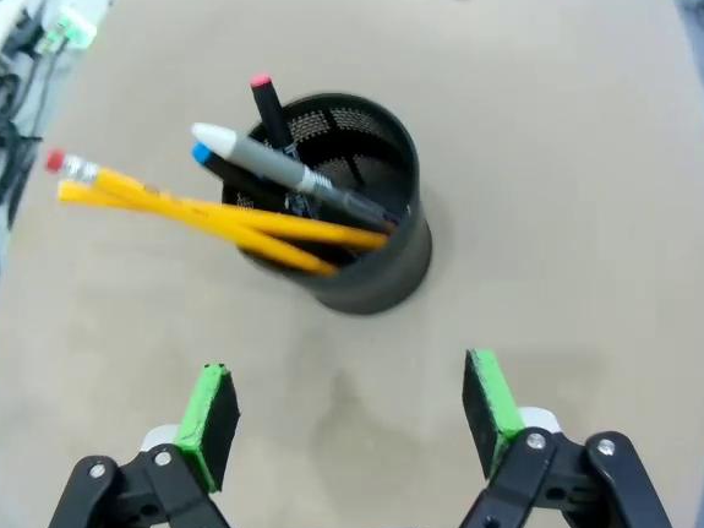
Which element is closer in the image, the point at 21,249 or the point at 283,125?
the point at 283,125

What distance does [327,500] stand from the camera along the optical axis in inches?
9.12

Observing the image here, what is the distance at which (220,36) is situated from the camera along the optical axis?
0.34 metres

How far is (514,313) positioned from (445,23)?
216 millimetres

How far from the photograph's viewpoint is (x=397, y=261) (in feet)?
0.63

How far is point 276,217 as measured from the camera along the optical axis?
0.17 metres

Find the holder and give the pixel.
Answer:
(371, 246)

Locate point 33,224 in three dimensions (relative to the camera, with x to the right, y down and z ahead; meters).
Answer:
(-0.303, -0.038, 0.347)

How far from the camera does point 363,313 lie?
25.1 cm

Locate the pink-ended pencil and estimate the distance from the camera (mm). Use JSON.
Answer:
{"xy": [184, 211], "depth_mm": 145}

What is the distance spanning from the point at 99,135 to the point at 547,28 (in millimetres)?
387

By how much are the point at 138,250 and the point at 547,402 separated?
0.956 feet

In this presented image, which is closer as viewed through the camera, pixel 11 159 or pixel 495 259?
pixel 495 259

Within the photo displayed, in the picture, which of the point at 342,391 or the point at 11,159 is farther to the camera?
the point at 11,159

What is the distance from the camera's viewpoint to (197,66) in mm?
341

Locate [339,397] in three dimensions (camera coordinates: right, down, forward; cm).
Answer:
(-0.7, 7.6, 24.6)

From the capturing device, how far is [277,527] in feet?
0.77

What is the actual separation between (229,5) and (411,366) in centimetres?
35.2

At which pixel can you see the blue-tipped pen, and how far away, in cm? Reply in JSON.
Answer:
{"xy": [203, 154], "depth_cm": 16.1}

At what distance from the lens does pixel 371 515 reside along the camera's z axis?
224 millimetres
